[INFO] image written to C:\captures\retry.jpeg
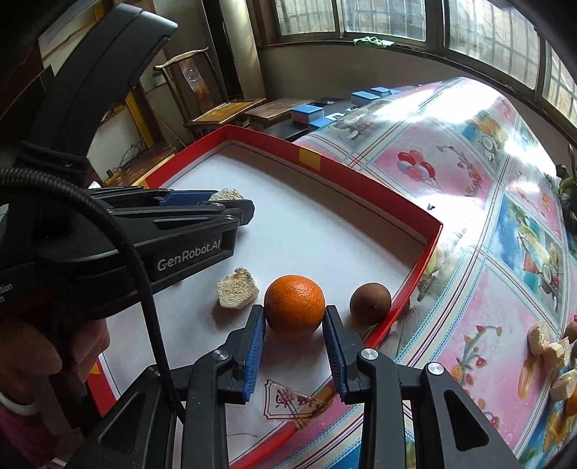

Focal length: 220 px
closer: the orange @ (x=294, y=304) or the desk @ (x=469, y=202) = The orange
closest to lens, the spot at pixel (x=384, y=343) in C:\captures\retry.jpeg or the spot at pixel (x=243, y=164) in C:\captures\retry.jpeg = The spot at pixel (x=384, y=343) in C:\captures\retry.jpeg
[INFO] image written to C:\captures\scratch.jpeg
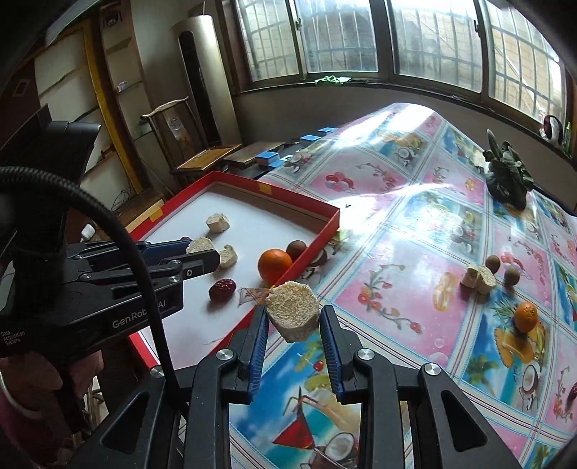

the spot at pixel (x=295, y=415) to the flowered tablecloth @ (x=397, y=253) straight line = 0.20 metres
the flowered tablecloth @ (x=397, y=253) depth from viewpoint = 0.24 metres
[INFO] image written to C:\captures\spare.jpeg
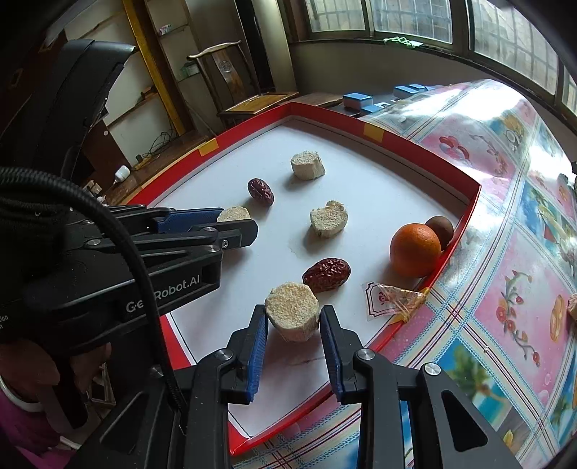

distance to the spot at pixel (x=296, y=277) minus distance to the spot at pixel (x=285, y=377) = 0.03 metres
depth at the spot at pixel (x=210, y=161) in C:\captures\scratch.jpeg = 1.32 metres
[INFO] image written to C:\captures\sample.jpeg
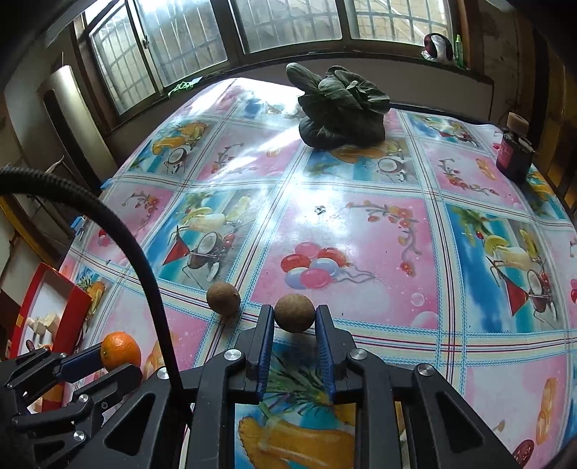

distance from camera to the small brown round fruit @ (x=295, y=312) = 0.11 metres
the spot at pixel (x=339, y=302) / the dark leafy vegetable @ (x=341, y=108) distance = 0.24 metres
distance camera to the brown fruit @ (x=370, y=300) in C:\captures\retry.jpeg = 0.11 metres
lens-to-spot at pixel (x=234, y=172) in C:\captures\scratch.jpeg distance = 1.40 metres
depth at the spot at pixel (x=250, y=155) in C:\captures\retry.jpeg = 0.23 metres
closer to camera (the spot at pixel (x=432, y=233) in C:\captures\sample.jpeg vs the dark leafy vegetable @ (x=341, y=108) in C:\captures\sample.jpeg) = The spot at pixel (x=432, y=233) in C:\captures\sample.jpeg
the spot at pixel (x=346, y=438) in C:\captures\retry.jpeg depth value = 0.09 metres
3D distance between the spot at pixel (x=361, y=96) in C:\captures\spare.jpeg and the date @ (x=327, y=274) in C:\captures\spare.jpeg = 0.31 metres
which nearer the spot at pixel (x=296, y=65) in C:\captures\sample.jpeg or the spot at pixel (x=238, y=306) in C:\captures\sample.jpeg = The spot at pixel (x=238, y=306) in C:\captures\sample.jpeg
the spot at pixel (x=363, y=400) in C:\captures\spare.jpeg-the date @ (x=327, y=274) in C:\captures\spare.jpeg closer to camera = The spot at pixel (x=363, y=400) in C:\captures\spare.jpeg
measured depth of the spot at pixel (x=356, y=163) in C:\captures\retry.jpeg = 0.21 metres
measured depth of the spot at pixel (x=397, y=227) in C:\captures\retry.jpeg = 0.16 metres
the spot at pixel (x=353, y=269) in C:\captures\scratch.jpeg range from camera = 0.23 metres
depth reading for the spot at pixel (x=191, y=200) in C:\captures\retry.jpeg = 0.15 metres
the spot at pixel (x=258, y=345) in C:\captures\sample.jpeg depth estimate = 0.09 metres
